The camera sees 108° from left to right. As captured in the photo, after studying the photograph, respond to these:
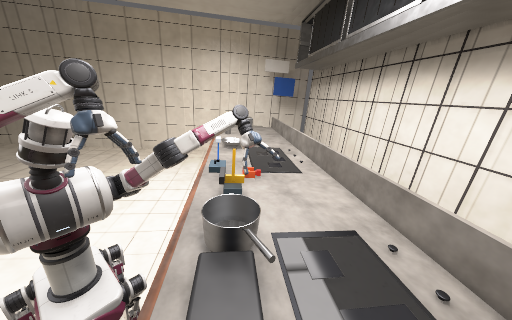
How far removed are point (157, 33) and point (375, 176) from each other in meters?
5.026

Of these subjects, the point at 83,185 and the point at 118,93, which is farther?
the point at 118,93

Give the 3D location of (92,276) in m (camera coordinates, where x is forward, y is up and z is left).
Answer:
(0.916, -0.572, 0.803)

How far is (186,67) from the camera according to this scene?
4.360 m

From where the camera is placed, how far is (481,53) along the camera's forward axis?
1.461 metres

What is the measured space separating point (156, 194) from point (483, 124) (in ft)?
11.788

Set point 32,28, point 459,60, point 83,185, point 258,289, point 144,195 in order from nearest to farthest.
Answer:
point 258,289 → point 83,185 → point 459,60 → point 144,195 → point 32,28

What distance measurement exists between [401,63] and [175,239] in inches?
111.11

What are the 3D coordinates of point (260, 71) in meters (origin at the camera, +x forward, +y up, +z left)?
(4.590, 2.178, -0.111)

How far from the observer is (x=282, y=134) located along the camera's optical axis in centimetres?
300.5

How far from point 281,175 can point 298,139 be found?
37.45 inches

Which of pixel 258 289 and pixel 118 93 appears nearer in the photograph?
pixel 258 289

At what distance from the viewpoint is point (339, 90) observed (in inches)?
132.13

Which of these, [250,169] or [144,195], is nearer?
[250,169]

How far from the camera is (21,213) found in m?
0.565

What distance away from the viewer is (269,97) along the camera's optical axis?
482.0 centimetres

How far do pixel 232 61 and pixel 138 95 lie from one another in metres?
2.372

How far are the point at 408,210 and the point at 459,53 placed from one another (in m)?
1.698

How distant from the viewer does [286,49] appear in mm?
4502

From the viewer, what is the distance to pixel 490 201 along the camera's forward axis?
1387 mm

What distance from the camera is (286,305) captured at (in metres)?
0.555

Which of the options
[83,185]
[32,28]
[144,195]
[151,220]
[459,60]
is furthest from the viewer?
[32,28]

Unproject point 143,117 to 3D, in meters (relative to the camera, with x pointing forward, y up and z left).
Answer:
(4.596, 1.047, 2.773)
